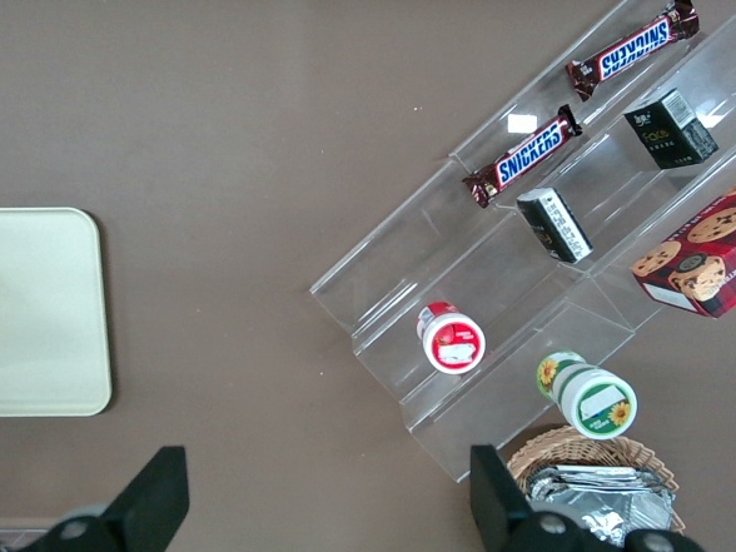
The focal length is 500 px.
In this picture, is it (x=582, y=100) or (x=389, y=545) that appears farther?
(x=389, y=545)

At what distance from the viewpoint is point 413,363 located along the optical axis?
0.592 metres

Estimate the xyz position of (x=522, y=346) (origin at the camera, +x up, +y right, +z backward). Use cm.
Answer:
(-7.0, 15.3, -49.4)

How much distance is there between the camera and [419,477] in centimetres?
63.3

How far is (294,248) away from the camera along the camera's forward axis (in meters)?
0.592

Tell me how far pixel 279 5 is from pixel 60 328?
459 mm

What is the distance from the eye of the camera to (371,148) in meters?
0.576

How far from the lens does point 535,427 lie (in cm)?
63.0

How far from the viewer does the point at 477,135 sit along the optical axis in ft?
1.872

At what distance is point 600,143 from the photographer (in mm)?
561

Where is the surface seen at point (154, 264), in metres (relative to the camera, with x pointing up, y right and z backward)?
(0.013, -0.256, -0.594)

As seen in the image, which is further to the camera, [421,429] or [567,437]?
[567,437]

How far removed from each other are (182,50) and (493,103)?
1.167ft

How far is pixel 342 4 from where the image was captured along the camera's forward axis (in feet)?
1.815

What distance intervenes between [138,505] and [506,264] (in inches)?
20.96

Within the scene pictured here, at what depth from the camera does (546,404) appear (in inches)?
20.63

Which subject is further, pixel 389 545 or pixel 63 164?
pixel 389 545

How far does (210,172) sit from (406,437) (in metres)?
0.400

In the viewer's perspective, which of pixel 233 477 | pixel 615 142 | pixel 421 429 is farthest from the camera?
pixel 233 477

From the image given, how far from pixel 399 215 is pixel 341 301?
123 millimetres

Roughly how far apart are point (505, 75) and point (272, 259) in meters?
0.341

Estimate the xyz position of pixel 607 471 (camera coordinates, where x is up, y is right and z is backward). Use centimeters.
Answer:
(-22.2, 27.2, -56.9)

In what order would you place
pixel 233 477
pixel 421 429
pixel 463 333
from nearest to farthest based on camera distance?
pixel 463 333 → pixel 421 429 → pixel 233 477
